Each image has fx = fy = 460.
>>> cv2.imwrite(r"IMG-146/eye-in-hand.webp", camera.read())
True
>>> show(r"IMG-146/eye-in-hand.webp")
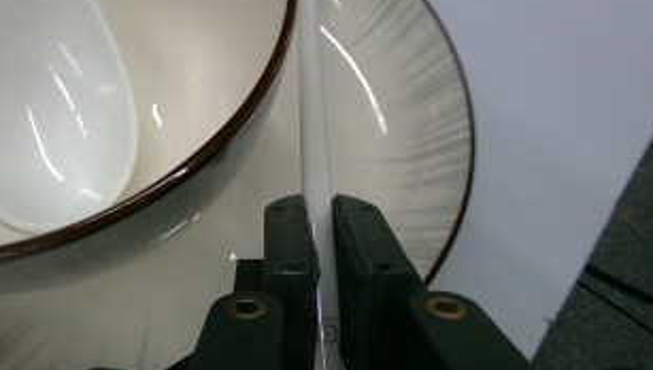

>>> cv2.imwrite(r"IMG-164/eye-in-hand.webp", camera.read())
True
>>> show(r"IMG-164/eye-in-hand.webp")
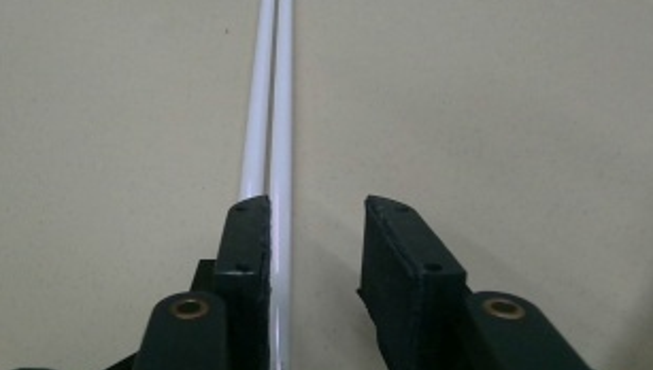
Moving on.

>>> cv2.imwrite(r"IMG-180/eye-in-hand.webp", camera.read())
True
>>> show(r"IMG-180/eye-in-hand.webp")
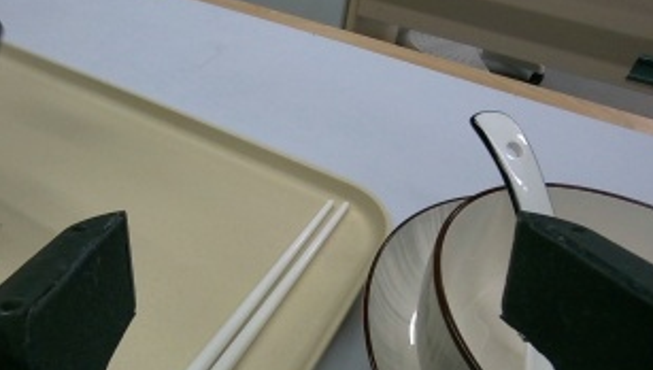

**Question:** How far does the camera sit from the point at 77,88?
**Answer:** Around 0.313 m.

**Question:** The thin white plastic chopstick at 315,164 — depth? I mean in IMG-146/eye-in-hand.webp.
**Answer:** 0.116 m from the camera.

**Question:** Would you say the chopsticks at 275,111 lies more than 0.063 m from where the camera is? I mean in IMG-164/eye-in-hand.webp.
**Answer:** yep

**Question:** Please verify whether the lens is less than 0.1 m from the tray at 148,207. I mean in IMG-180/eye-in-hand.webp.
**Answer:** nope

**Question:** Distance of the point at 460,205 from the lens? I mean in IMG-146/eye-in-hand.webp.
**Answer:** Its depth is about 0.131 m.

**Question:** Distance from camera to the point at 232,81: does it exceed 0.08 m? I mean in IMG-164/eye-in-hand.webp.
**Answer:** yep

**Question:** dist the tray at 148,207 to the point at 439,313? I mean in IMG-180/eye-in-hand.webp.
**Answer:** Just about 0.166 m.

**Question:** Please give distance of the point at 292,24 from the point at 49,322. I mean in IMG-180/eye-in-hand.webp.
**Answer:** The distance is about 0.511 m.

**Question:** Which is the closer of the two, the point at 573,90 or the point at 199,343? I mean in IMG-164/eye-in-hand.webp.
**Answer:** That's the point at 199,343.

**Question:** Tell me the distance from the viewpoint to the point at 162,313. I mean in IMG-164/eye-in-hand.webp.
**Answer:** Somewhere near 0.065 m.

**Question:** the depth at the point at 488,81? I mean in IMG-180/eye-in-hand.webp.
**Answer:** 0.473 m.

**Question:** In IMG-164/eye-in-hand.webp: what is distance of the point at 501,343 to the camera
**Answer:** About 0.063 m from the camera.

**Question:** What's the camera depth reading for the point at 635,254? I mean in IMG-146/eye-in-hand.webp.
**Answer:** 1.036 m from the camera.

